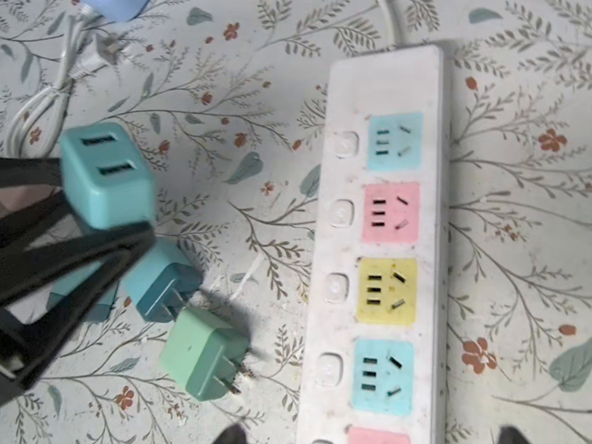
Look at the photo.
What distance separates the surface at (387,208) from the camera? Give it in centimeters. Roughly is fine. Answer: 24cm
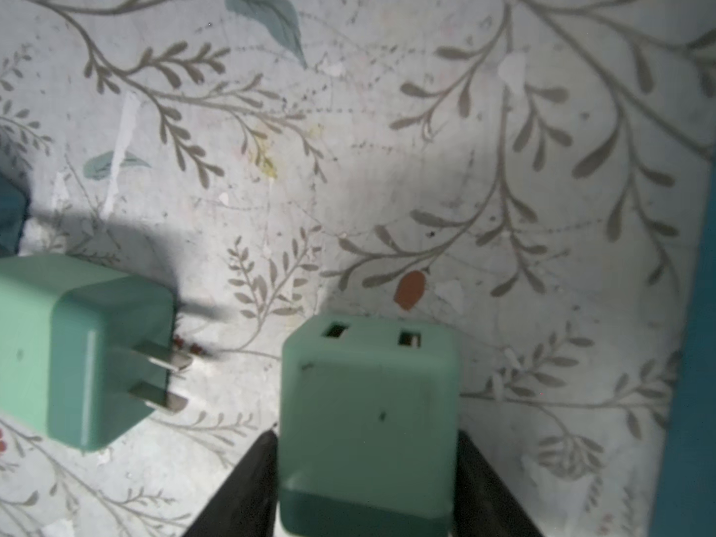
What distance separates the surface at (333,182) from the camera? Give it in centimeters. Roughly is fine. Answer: 9cm
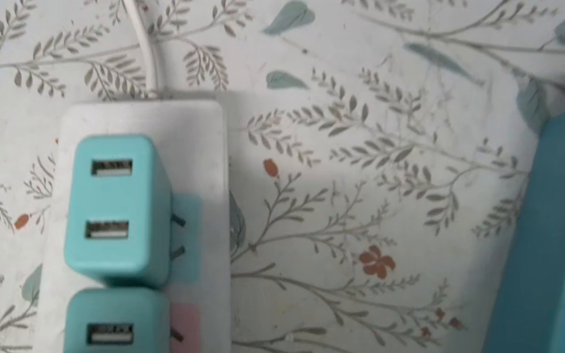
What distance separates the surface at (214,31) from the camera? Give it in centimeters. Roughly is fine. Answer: 21cm
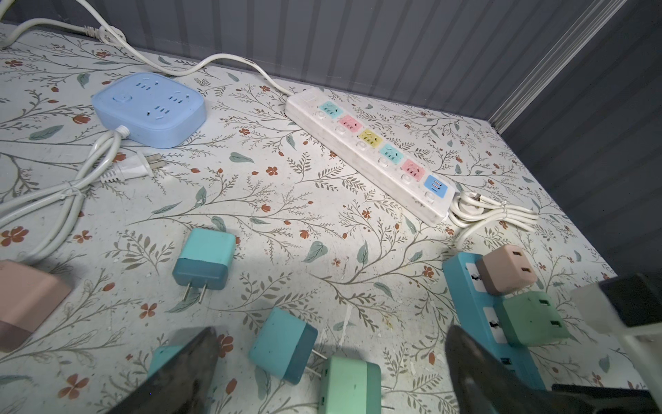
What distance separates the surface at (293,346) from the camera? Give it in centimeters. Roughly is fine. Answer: 19cm
